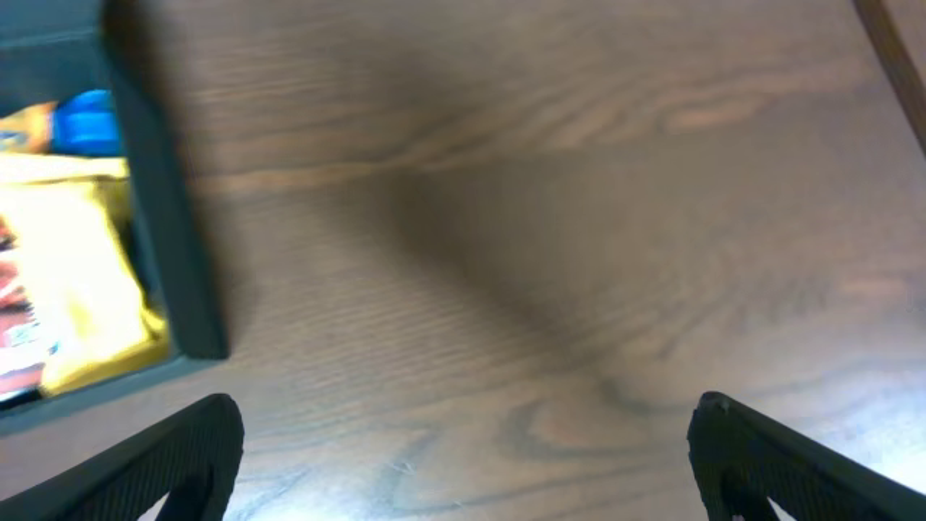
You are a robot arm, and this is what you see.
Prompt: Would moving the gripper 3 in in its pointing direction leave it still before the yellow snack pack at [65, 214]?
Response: Yes.

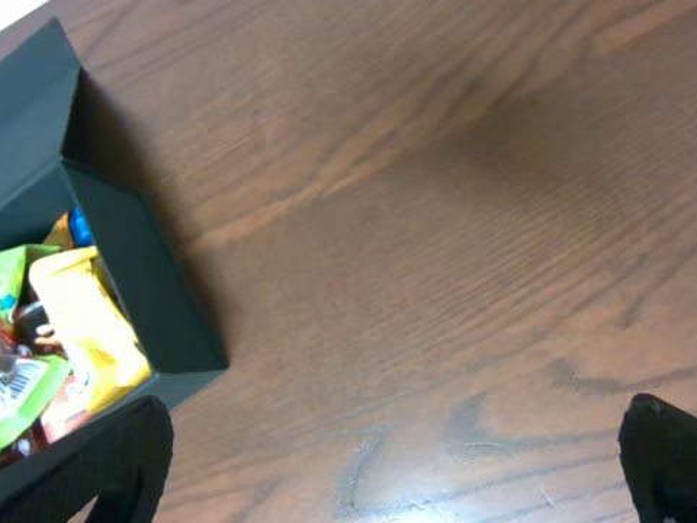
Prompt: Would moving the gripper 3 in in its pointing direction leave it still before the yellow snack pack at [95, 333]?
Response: Yes.

